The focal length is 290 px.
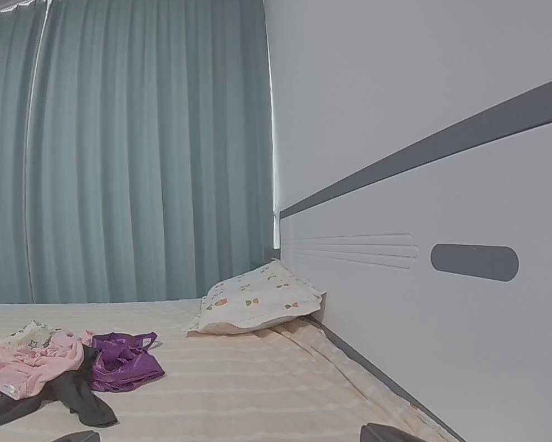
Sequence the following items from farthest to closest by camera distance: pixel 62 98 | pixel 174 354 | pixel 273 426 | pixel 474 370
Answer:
pixel 62 98 → pixel 174 354 → pixel 273 426 → pixel 474 370

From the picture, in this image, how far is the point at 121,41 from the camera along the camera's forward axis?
1.81 m

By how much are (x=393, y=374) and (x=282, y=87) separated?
60.75 inches

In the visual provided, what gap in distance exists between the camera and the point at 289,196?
1484 mm

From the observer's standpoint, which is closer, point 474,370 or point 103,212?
point 474,370

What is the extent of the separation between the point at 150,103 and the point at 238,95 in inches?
22.98

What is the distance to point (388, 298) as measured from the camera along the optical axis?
1.805 feet

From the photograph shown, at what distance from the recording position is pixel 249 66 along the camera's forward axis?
1955 millimetres

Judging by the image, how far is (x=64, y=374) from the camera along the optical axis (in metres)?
0.41

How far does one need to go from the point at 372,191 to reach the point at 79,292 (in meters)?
1.89

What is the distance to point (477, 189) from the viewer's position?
0.35 metres

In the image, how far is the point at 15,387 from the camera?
344 mm

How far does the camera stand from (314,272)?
0.98 metres

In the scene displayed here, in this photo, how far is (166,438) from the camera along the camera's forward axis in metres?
0.33

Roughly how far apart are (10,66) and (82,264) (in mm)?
1750

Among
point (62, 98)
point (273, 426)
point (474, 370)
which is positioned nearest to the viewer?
point (474, 370)

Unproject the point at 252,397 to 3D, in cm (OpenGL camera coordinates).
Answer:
(-3.5, -32.9, -47.8)

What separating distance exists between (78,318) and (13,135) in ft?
5.36

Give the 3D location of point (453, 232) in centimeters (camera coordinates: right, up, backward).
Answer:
(25.3, -0.6, -39.1)

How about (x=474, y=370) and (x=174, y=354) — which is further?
(x=174, y=354)

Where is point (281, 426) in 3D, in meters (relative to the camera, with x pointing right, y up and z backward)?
(0.020, -0.322, -0.387)

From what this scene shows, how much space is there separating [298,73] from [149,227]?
4.093ft

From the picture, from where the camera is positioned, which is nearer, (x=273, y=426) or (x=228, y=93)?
(x=273, y=426)
